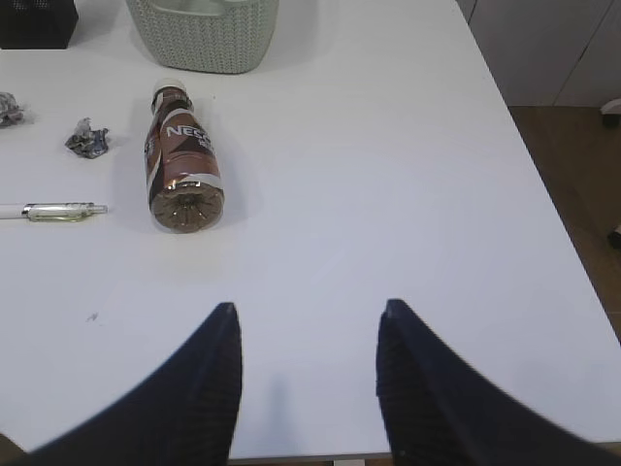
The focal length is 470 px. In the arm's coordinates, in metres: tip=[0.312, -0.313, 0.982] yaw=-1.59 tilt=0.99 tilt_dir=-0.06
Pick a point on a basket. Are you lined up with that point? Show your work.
Basket: pixel (210, 36)
Where the gripper would land if it went straight down: (281, 437)
Gap right in the image: about -0.078 m
Gap up in the image: about 0.371 m
Image right, in the arm's axes = (cos(yaw), sin(yaw)) = (cos(-1.59), sin(-1.59)) = (-0.019, -1.000)
Image up, in the arm's axes = (-sin(yaw), cos(yaw)) = (1.000, -0.019)
Move = gap right * image right + gap up * image up = -0.078 * (-0.019, -1.000) + 0.371 * (1.000, -0.019) = (0.372, 0.071) m
Target = tip + move = (0.312, -0.313) + (0.372, 0.071) = (0.684, -0.242) m
Distance to move = sqrt(0.372^2 + 0.071^2) = 0.379 m
Lined up (within 0.02 m)? 0.379 >= 0.02, so no
